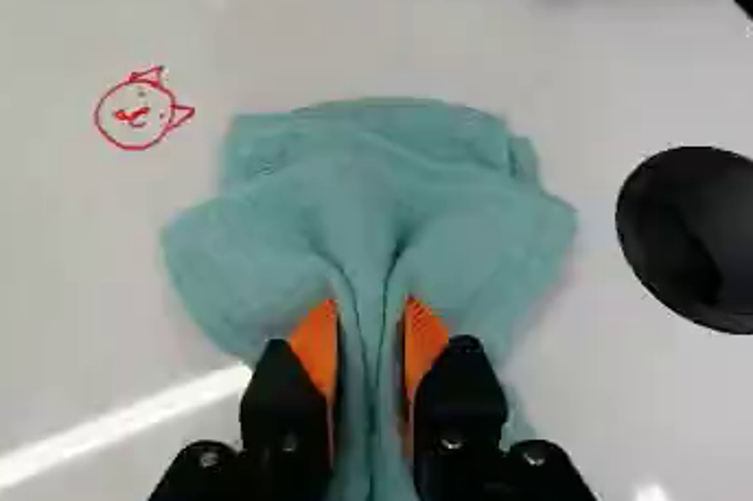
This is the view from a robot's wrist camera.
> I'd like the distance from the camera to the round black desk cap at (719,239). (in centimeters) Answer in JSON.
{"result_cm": 23.2}
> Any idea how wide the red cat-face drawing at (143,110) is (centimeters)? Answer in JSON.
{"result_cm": 4.0}
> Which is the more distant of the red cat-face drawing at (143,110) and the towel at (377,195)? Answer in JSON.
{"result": "red cat-face drawing"}
